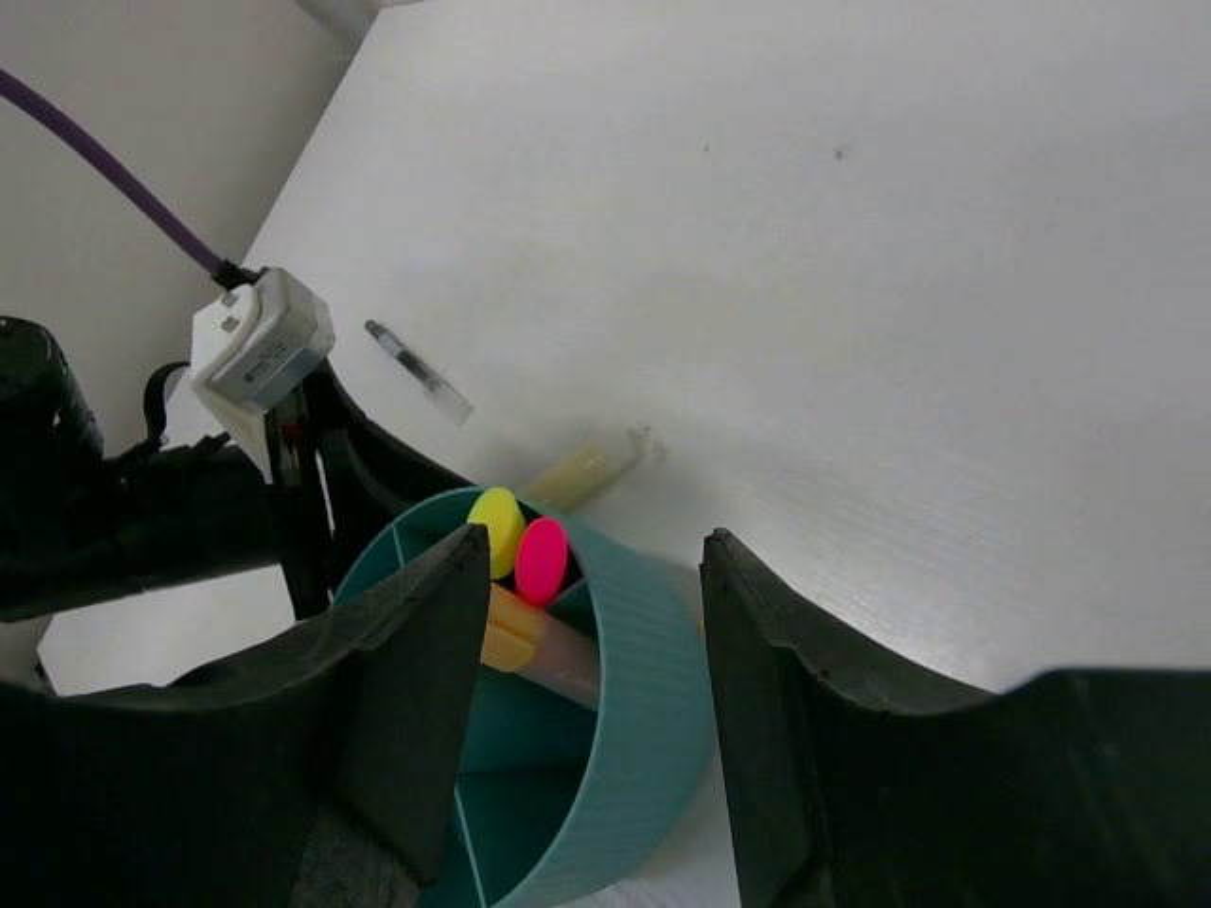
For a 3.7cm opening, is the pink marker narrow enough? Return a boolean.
True
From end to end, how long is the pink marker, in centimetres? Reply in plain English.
My estimate is 2.7cm.
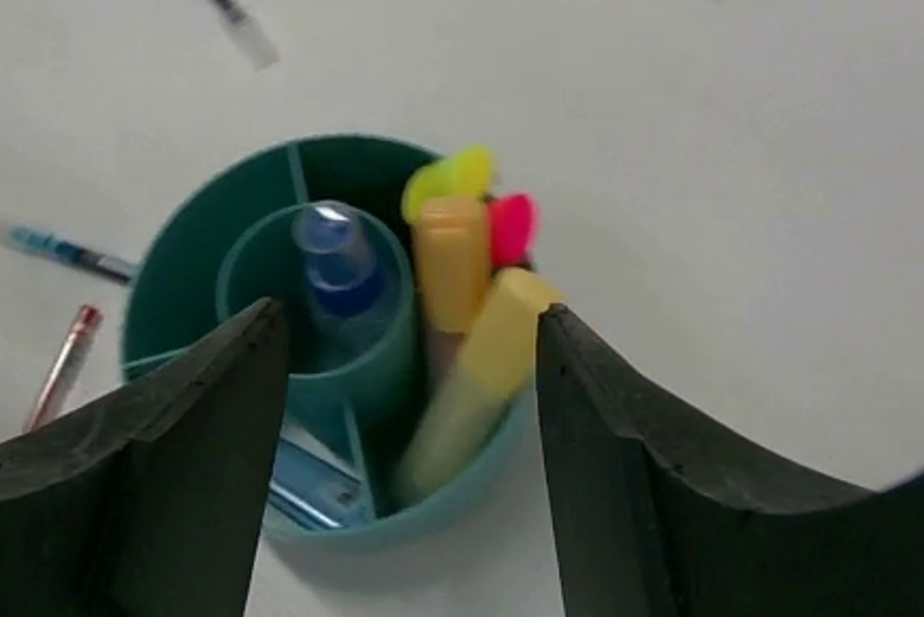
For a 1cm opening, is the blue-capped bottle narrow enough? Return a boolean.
False
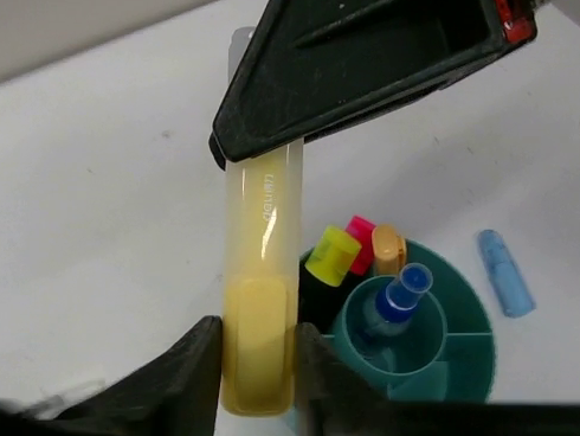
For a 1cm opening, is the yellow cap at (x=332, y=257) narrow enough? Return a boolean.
False
